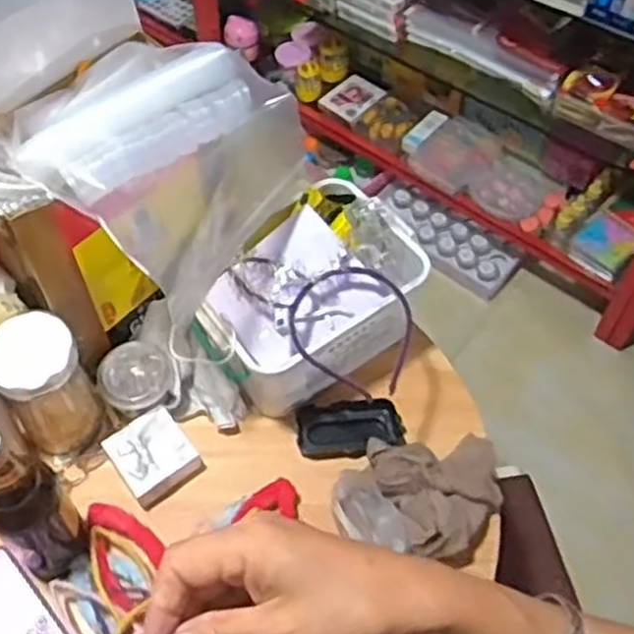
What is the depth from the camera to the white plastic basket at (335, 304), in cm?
85.6
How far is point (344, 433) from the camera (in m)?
0.809
